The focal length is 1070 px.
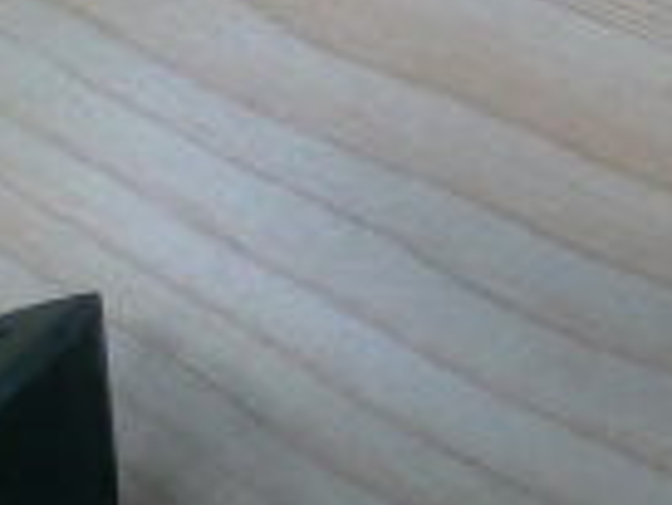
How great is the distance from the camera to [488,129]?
12.3cm

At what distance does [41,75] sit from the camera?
132 millimetres

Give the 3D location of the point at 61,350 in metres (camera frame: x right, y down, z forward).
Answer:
(-0.021, 0.008, 0.083)

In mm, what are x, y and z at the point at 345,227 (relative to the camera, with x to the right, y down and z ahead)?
(1, -3, 117)

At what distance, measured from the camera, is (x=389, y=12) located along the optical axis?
0.437 ft

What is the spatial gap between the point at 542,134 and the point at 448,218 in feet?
0.051

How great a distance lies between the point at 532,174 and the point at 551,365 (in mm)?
24

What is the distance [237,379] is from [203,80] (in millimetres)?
40

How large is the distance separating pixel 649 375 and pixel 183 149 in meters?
0.058

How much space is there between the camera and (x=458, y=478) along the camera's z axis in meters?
0.102

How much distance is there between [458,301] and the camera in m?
0.112

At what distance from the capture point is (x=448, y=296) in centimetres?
11.2

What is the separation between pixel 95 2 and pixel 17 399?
7.5 centimetres

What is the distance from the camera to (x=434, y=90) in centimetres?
12.6

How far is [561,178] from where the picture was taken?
0.388ft

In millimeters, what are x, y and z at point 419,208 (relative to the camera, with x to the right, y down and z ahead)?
(9, -5, 118)

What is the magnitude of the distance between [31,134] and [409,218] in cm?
4.5

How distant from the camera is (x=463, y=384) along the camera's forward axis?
10.7 cm
